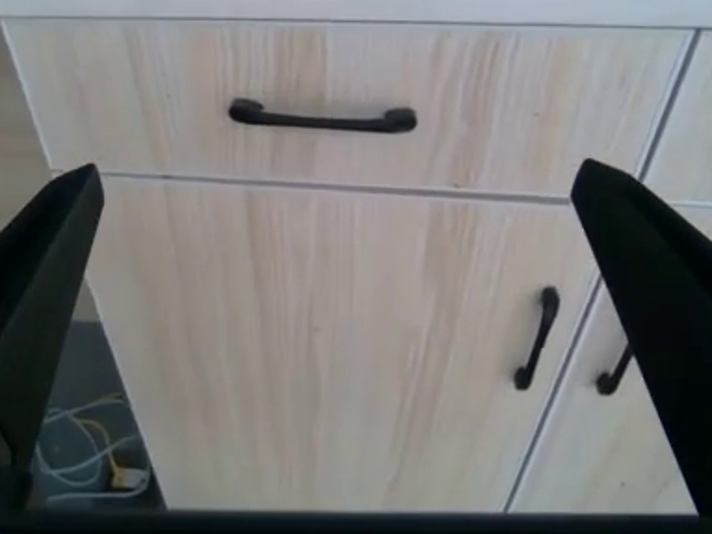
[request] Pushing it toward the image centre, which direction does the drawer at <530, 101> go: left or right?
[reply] left
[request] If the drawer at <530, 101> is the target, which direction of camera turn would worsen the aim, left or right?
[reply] left
